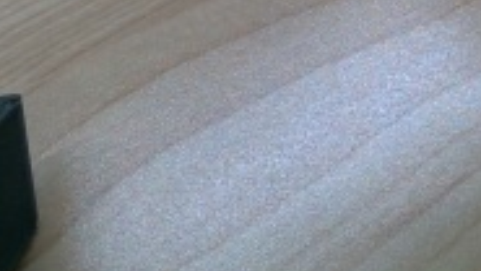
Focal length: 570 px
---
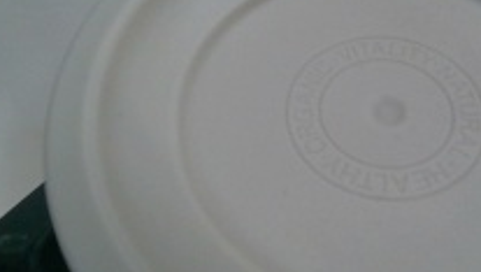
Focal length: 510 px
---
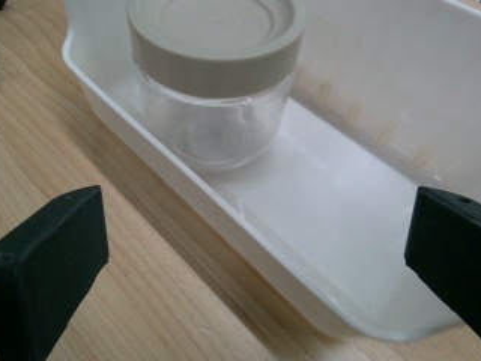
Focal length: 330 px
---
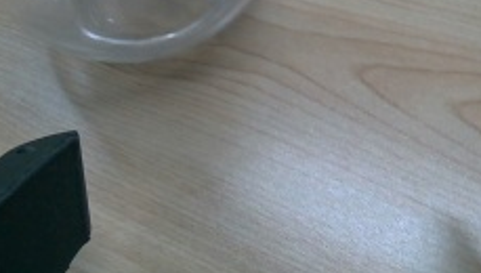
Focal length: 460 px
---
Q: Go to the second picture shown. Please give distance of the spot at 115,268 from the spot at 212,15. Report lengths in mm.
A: 44 mm
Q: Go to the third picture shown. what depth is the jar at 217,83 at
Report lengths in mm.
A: 129 mm
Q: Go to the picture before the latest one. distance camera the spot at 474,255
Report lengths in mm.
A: 74 mm
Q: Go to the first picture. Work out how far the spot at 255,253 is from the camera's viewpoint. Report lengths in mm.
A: 98 mm
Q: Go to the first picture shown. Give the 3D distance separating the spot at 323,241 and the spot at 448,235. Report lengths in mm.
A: 21 mm
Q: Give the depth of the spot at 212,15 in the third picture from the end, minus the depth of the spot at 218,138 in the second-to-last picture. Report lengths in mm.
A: -88 mm
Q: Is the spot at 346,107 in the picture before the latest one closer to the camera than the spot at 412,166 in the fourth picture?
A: no
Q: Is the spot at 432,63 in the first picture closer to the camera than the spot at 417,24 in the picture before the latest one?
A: yes
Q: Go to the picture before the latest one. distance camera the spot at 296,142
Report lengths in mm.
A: 221 mm
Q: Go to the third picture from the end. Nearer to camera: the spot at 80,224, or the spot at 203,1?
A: the spot at 80,224
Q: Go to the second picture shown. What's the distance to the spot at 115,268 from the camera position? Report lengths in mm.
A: 61 mm
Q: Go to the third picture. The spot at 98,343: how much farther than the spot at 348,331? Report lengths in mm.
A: 22 mm
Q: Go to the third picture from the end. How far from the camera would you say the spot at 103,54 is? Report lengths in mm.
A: 78 mm
